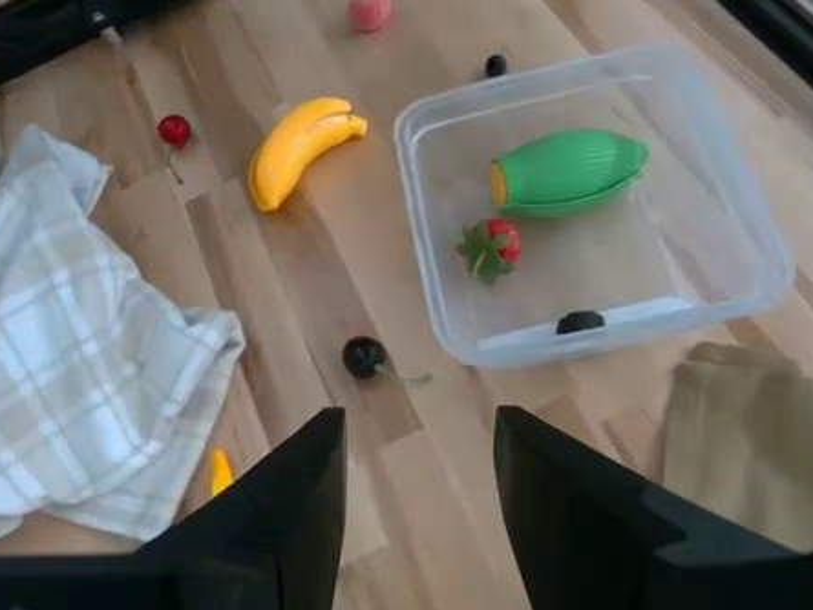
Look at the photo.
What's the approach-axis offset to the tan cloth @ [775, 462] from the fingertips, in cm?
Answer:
15.7 cm
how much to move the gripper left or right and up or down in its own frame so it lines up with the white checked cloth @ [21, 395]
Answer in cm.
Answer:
Left 21.1 cm, then down 9.8 cm
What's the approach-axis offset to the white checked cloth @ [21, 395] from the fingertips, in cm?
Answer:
20.4 cm
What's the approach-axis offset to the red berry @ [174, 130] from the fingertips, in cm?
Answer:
37.1 cm
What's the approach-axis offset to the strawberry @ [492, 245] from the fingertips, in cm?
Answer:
24.0 cm
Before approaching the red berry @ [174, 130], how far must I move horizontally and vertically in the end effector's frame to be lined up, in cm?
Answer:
Left 15.9 cm, then up 4.0 cm
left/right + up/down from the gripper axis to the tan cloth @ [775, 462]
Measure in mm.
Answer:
Right 192 mm, then down 111 mm
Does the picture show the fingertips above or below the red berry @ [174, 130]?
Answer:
Below
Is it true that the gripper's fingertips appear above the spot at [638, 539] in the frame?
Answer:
Yes
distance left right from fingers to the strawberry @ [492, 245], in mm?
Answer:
Right 58 mm
